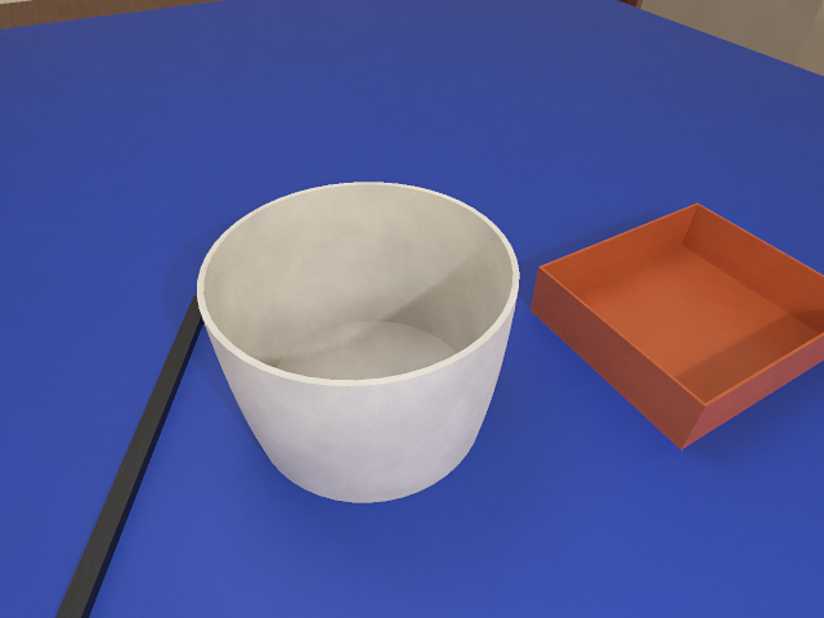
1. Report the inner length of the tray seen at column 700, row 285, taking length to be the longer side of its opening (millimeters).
161 millimeters
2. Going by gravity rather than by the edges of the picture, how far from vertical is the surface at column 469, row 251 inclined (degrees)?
2°
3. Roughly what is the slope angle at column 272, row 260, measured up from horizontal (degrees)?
87°
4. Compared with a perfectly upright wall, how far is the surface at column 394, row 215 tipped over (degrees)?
2°
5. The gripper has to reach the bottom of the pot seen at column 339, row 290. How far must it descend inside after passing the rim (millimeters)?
108 millimeters
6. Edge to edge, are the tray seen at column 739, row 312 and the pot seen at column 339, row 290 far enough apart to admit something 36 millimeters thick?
Yes
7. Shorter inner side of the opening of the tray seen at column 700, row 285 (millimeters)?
138 millimeters
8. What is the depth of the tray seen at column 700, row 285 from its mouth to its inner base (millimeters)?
40 millimeters
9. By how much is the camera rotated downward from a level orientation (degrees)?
43°
